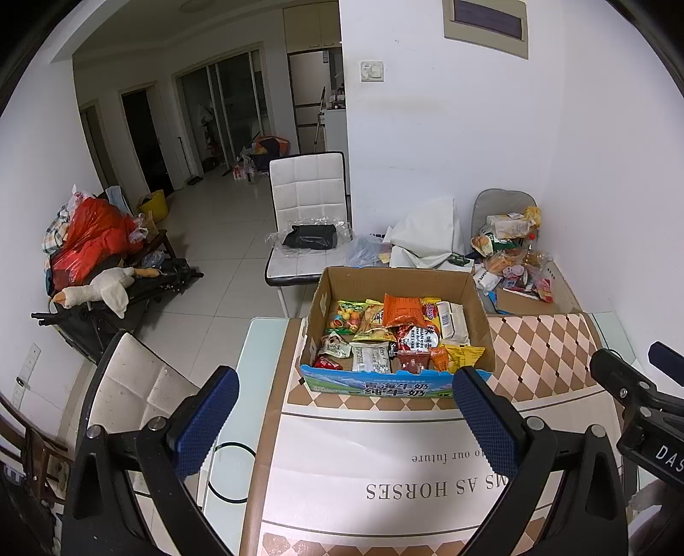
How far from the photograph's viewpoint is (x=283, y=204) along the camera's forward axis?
52.85 inches

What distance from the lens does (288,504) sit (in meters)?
0.332

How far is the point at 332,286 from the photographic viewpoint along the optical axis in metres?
0.620

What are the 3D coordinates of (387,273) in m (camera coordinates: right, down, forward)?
(0.096, -0.038, 0.575)

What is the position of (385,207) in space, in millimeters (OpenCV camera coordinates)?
(193, -389, 1188)

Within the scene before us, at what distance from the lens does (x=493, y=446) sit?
0.221 feet

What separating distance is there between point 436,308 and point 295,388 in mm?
351

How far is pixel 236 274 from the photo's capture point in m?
1.854

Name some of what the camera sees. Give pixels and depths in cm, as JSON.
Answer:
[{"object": "white pack", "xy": [453, 319], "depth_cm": 51.9}, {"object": "open cardboard box", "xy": [396, 278], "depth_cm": 58.3}, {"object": "yellow bag", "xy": [464, 355], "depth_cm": 41.4}, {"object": "orange bag", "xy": [402, 309], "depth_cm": 52.0}]

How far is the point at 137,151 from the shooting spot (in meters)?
2.536

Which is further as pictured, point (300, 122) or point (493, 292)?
point (300, 122)

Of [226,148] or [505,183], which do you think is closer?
[505,183]

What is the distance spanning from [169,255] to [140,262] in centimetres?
31.7

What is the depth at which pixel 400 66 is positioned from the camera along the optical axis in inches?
28.10

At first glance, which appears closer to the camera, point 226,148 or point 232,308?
point 232,308

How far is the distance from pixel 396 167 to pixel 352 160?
19.3cm

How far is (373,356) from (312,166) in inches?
42.25

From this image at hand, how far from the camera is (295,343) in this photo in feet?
1.896
